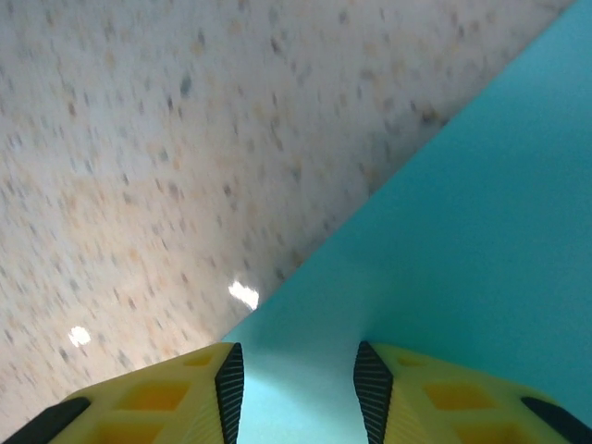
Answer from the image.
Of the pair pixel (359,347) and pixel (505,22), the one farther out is pixel (359,347).
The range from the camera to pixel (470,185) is 3.0 in.
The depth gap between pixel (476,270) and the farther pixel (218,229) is 0.9 in.
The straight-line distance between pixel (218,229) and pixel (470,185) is 2.5 in.
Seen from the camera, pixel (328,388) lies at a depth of 3.7 in.
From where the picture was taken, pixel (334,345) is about 3.6 in away.
